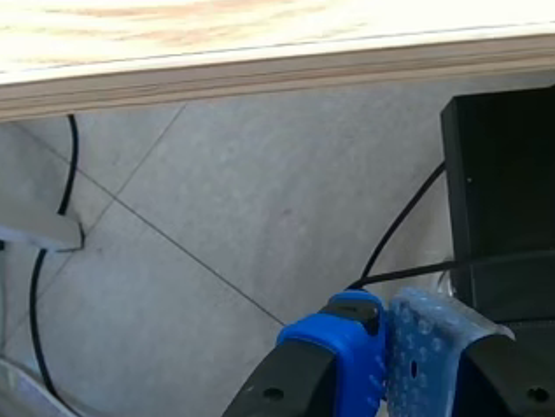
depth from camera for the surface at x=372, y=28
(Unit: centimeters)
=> About 9.3 centimeters.
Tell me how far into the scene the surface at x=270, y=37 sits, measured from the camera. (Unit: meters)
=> About 0.093 meters.
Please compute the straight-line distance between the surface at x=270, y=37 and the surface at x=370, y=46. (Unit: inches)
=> About 0.5 inches.
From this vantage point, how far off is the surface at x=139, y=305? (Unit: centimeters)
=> About 79.3 centimeters.
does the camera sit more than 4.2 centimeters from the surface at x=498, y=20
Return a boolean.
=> True
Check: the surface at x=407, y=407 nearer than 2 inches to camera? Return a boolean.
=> False
